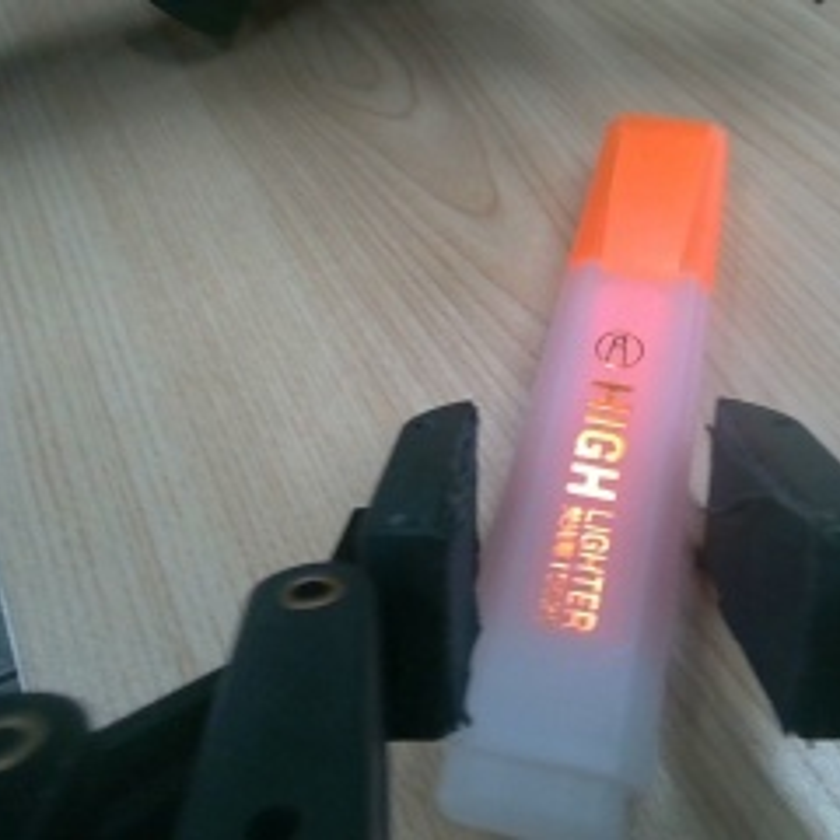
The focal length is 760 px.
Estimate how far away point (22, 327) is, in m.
0.14
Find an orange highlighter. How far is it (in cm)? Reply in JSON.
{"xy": [551, 761], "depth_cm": 8.1}
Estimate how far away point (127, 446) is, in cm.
12.2
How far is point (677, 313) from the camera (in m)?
0.12
